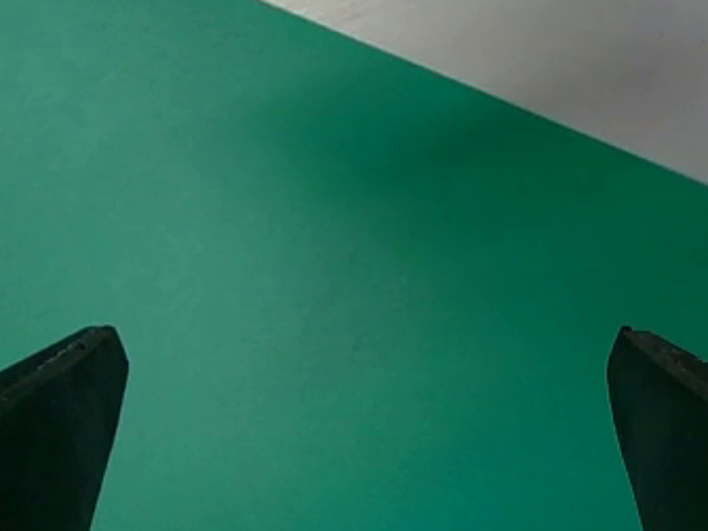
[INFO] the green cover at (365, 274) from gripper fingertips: 87 mm
